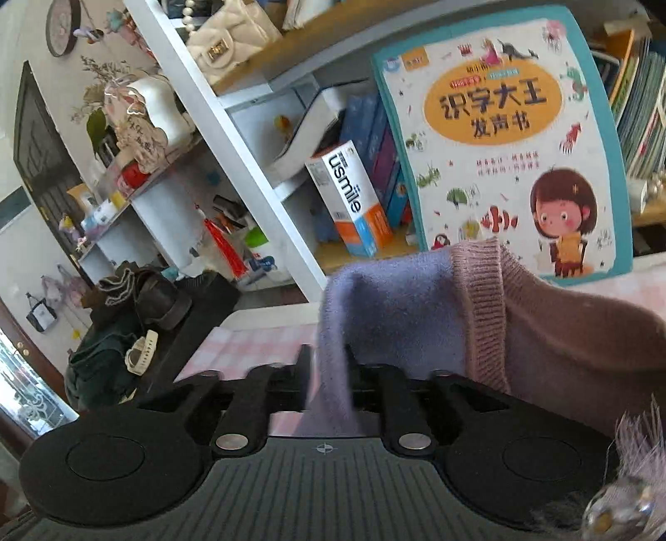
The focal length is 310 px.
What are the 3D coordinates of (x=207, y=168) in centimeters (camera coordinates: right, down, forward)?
(-31.4, -29.9, 77.5)

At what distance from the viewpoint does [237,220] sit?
67.6 cm

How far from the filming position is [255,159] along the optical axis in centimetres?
38.5

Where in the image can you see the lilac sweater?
(395, 299)

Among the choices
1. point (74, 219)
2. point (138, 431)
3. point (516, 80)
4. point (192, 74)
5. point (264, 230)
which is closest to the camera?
point (138, 431)

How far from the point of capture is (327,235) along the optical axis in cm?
46.3

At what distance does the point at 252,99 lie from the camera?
0.37 meters

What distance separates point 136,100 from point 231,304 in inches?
16.05

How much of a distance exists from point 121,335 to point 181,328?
6.67 inches

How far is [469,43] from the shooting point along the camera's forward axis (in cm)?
21.6

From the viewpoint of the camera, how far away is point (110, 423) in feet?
0.17

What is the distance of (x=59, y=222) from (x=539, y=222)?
7.792 ft

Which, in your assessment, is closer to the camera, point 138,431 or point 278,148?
point 138,431

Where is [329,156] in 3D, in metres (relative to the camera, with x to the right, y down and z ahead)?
(0.008, -0.138, 0.337)

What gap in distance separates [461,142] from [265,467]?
1.019ft

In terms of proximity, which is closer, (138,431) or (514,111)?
(138,431)

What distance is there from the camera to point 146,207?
0.64 metres

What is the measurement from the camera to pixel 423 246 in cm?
32.8
